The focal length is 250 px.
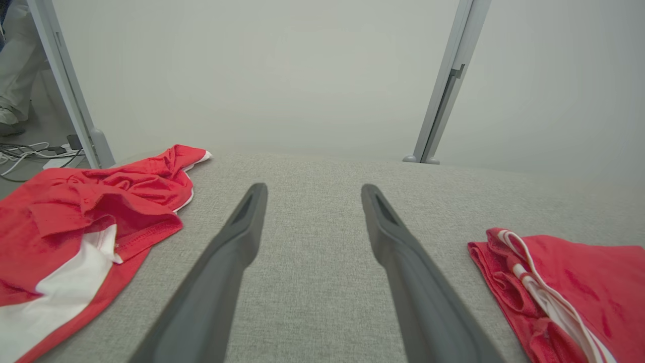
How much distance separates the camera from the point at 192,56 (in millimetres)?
607

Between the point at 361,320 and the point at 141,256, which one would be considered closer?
the point at 361,320

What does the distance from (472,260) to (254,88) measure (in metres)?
0.61

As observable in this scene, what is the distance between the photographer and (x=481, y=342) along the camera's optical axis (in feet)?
0.17

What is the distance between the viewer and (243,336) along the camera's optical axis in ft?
0.57

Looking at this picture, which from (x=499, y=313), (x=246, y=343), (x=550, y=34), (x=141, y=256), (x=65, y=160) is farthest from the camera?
(x=65, y=160)

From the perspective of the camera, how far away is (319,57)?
1.957 ft

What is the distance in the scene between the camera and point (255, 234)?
83 millimetres

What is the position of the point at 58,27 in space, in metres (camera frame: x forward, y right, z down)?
(0.574, -0.664, -0.379)

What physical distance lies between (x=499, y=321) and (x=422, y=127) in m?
0.57

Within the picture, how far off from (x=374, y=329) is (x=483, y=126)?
27.03 inches

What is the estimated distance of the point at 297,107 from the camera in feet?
2.18

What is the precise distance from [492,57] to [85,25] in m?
1.00

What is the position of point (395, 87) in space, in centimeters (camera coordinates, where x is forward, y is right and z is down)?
(62.5, 19.2, -22.8)

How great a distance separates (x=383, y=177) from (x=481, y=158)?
1.722ft

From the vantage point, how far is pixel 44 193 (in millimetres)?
211

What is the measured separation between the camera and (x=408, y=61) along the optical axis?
1.938 feet

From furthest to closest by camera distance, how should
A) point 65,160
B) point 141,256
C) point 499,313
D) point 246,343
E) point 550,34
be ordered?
point 65,160
point 550,34
point 141,256
point 499,313
point 246,343

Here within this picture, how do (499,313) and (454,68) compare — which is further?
(454,68)

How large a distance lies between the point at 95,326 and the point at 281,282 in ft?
0.46

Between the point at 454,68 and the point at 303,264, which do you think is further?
the point at 454,68

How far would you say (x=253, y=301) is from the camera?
195 mm

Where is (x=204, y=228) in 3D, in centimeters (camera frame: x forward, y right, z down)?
(25.8, -12.2, 5.5)
